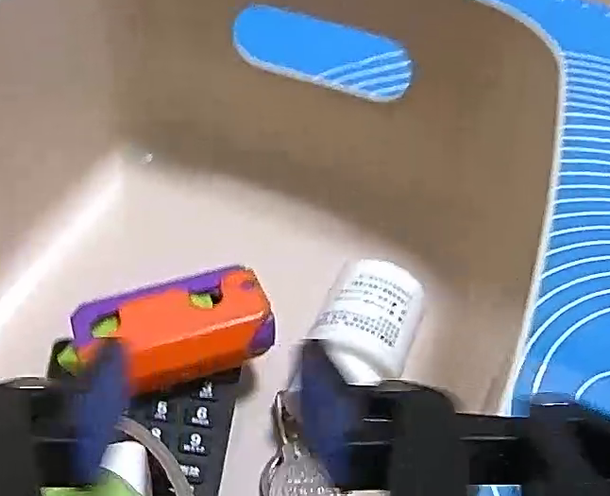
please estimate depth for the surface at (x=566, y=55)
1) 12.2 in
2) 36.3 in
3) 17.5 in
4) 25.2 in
3)
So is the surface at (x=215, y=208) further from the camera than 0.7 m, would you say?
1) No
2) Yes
1)
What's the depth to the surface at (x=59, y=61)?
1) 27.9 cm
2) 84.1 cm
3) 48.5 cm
1)
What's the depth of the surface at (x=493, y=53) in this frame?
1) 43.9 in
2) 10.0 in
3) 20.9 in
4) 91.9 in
2)
